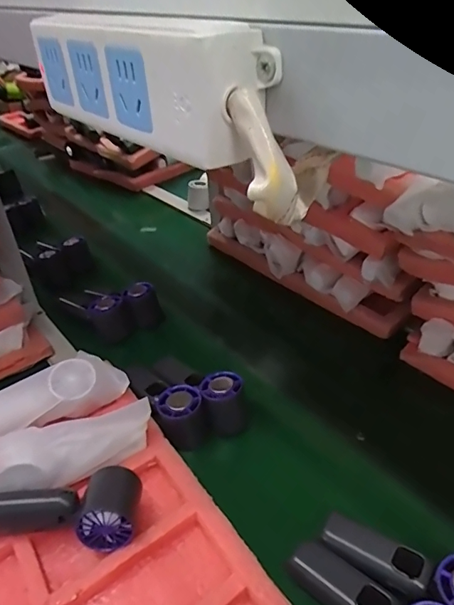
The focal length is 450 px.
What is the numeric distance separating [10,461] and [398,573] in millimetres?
370

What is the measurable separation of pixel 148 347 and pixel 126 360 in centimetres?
4.3

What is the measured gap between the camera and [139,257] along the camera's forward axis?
143.6cm

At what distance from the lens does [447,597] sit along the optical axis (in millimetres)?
361

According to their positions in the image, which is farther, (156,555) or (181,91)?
(156,555)

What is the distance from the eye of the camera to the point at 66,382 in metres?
0.536

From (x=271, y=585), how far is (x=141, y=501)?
0.498ft

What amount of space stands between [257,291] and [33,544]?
69.9 centimetres

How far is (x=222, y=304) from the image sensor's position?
1043mm

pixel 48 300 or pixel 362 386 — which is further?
pixel 48 300

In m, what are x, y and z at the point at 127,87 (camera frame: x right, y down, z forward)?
(-0.047, -0.100, 0.211)

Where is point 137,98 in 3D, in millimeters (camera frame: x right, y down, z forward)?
(-41, -93, 207)

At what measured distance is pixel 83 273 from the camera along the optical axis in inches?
38.07

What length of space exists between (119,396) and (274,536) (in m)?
0.301

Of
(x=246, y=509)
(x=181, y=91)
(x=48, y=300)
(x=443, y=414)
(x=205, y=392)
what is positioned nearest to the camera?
(x=181, y=91)

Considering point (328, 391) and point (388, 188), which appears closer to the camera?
point (388, 188)

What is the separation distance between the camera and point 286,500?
2.114ft

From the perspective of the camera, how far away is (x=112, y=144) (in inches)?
50.88

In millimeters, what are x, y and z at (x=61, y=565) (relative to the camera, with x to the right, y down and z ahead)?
(-155, 247, 426)

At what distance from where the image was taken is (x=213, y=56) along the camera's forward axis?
165 millimetres

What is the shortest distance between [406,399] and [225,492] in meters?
0.343

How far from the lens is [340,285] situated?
713 millimetres

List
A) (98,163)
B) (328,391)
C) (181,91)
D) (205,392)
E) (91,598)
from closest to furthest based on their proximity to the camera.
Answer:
(181,91), (91,598), (205,392), (328,391), (98,163)
